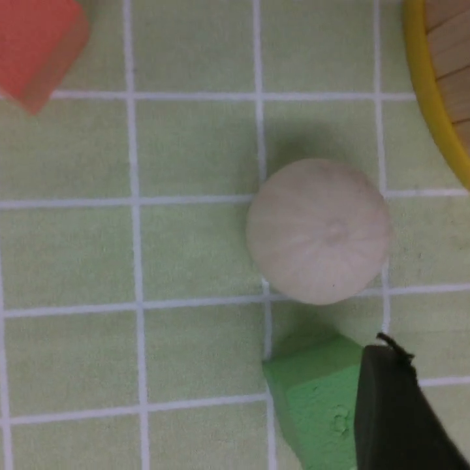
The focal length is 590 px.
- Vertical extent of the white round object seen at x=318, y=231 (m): 0.036
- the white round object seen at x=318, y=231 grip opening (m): 0.049
